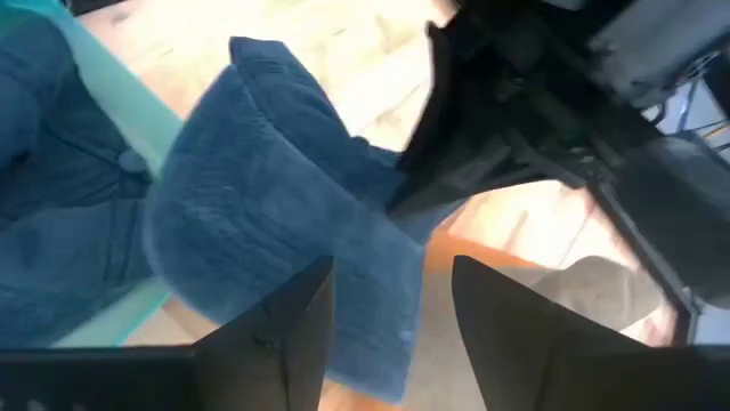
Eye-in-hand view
Input: i need the depth for point (71, 122)
Output: Point (71, 122) appears at a camera distance of 242 millimeters.
Input: Give me the depth of point (486, 223).
Output: Relative to the camera, point (486, 223) sits at a depth of 415 millimeters.
Input: Which of the two, point (444, 63) or point (35, 214), is further from the camera?
Output: Between point (444, 63) and point (35, 214), the one lying at greater depth is point (35, 214).
Input: What's the camera depth reading for point (508, 332)?
Output: The depth of point (508, 332) is 75 millimeters.
Input: Give me the range from the camera to point (394, 220).
Output: The camera sees point (394, 220) at a depth of 163 millimeters.
Input: Depth to point (82, 109), please.
Output: From where the picture was taken, point (82, 109) is about 247 millimeters away.
Input: Point (71, 122) and point (35, 214): distance?
Output: A string stretched from point (71, 122) to point (35, 214) would measure 87 millimeters.
